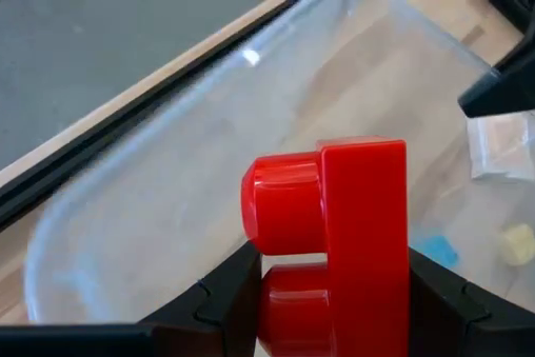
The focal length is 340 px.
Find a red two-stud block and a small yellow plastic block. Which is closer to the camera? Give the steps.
Red two-stud block: pixel (324, 195), depth ≈ 7.6 cm
Small yellow plastic block: pixel (521, 246), depth ≈ 34.7 cm
Comparison: 7.6 < 34.7
Closer to the camera: red two-stud block
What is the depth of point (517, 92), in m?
0.21
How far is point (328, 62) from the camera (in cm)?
37.4
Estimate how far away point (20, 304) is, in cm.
25.3
